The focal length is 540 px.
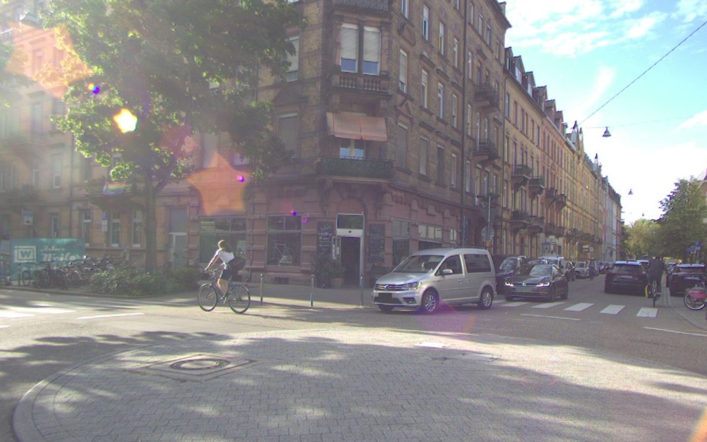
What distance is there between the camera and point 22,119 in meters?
35.6

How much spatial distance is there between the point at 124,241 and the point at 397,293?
60.0 ft

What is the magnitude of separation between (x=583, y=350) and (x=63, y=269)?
1947cm

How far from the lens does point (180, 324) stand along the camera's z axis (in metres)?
10.3

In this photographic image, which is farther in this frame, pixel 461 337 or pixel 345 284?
pixel 345 284

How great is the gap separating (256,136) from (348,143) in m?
6.16

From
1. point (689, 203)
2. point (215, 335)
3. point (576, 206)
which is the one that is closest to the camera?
point (215, 335)

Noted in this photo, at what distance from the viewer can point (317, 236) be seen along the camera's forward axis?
2308 centimetres

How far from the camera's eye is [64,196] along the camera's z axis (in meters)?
32.7

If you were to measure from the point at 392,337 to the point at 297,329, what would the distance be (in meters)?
1.78

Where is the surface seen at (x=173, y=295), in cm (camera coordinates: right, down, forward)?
(-605, 243, 1795)

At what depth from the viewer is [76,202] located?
31985 mm

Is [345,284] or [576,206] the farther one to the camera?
[576,206]

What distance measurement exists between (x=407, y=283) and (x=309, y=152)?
424 inches

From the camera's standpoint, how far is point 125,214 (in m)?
29.7

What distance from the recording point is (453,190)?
32.3 meters

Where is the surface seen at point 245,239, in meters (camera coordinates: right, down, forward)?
(-5.07, 0.85, 25.15)

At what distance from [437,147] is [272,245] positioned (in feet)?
37.8

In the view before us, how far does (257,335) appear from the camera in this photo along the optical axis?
849 cm

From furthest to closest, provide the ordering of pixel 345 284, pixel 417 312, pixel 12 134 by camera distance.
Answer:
pixel 12 134
pixel 345 284
pixel 417 312

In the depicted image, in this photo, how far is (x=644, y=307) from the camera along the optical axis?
54.5ft

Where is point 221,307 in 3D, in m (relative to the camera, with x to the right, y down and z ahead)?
(-3.40, 2.16, 13.74)
